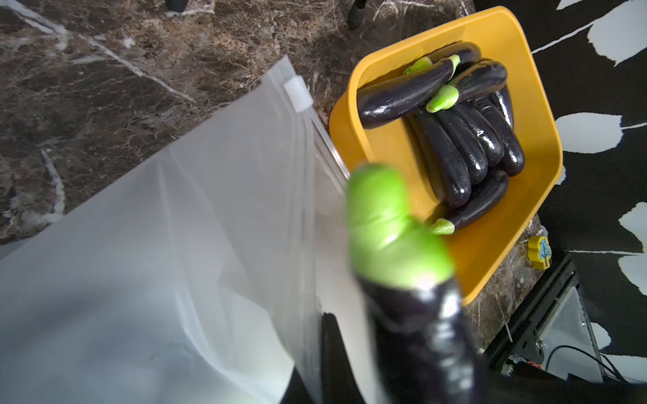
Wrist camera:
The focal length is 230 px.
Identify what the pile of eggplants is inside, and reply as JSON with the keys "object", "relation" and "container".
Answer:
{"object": "pile of eggplants", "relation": "in", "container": "yellow bin"}
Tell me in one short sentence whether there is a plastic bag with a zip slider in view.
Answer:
Yes, there is a plastic bag with a zip slider in view.
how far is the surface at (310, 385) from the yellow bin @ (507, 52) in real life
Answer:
0.481 meters
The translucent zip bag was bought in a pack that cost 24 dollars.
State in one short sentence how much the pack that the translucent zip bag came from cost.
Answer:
The pack cost 24 dollars.
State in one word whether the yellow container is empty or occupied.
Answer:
Occupied
